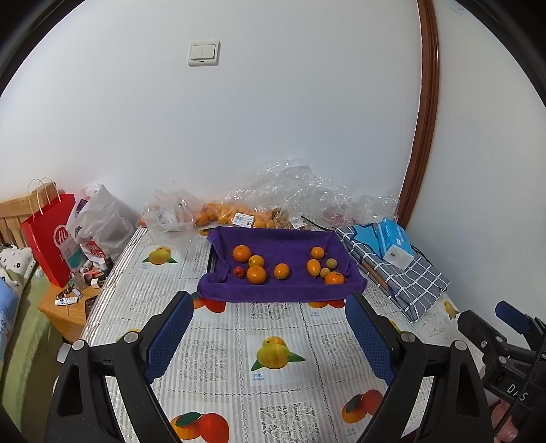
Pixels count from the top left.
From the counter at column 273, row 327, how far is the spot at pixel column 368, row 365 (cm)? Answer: 18.7
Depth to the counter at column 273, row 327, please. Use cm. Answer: 34.8
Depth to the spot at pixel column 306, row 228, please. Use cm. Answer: 61.1
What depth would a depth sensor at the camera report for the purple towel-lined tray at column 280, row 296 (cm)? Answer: 39.1
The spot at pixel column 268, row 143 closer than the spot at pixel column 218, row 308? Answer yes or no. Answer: No.
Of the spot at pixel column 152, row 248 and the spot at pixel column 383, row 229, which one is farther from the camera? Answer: spot at pixel column 383, row 229
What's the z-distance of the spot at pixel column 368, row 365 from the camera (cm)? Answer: 28.3
